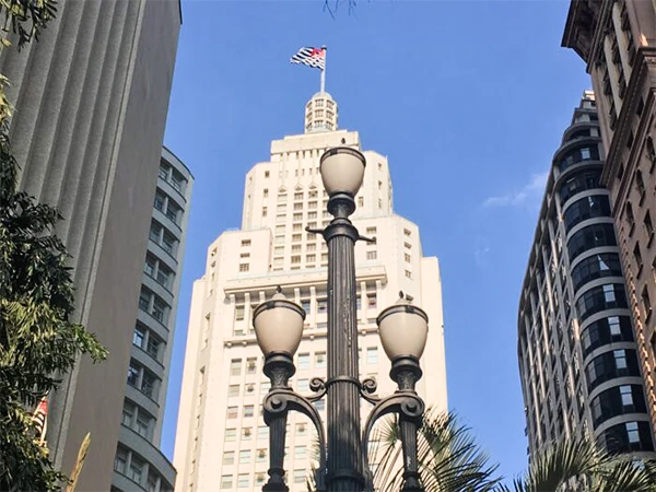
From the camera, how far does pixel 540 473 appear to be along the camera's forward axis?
1012cm

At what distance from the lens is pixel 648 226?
186 feet

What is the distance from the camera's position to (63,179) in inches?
1123

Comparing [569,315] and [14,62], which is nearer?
[14,62]

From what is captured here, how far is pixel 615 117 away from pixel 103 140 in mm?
39378

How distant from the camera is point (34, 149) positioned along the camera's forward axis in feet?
86.1

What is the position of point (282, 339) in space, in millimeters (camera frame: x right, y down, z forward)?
(-513, 1056, 11633)

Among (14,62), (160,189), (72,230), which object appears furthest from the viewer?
(160,189)

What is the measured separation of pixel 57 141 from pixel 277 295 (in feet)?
56.8

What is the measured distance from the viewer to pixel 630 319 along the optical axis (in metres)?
69.8

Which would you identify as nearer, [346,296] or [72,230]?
[346,296]

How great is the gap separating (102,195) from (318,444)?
21540 mm

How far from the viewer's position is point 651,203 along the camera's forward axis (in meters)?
56.2

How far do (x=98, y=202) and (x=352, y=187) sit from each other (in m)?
20.0

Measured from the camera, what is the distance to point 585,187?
259ft

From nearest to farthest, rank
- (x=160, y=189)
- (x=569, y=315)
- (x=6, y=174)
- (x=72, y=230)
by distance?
(x=6, y=174), (x=72, y=230), (x=160, y=189), (x=569, y=315)

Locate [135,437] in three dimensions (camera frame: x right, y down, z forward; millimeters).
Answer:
(-9191, 9139, 49031)

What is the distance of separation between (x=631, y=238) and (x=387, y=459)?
51596 mm

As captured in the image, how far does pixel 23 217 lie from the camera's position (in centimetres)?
1093

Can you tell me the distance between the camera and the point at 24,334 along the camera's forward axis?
9.88 m

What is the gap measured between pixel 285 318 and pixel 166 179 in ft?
167

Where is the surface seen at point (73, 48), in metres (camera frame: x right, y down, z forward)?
(-7.20, -5.59, 29.17)

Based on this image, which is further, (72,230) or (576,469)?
(72,230)
